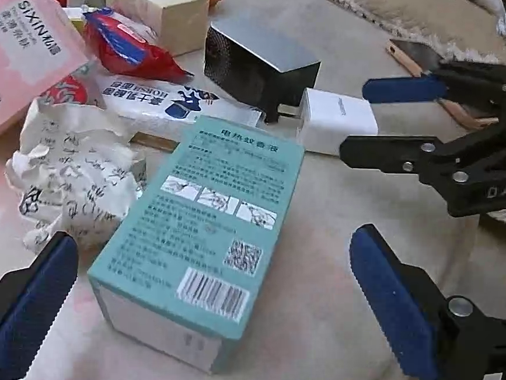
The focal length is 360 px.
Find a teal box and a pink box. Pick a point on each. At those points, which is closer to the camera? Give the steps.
Teal box: pixel (202, 228), depth ≈ 10.6 cm
Pink box: pixel (9, 65), depth ≈ 16.1 cm
Comparison: 10.6 < 16.1
Closer to the camera: teal box
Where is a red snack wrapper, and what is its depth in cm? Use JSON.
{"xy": [126, 47], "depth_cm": 20.0}
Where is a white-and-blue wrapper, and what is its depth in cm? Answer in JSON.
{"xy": [167, 106], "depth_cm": 19.6}
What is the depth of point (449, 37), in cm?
64.8
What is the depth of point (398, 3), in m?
0.748
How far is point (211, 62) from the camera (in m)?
0.252
